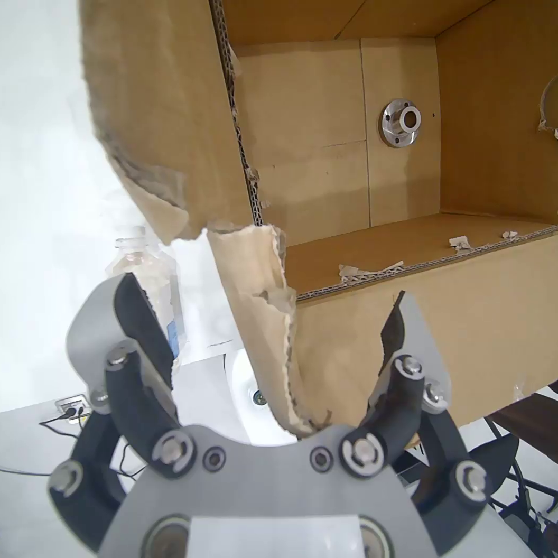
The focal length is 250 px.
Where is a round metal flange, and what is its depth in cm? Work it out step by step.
Location: (400, 124)
Endpoints: (391, 147), (407, 100)
Apparent span = √((407 − 391)² + (147 − 100)²) = 50 px
True span ≈ 5.9 cm
Depth = focal length × true span / apparent span = 250 × 5.9 / 50 = 29.5 cm
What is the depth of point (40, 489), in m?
1.021
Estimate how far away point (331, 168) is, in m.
0.314
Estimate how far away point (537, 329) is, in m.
0.194
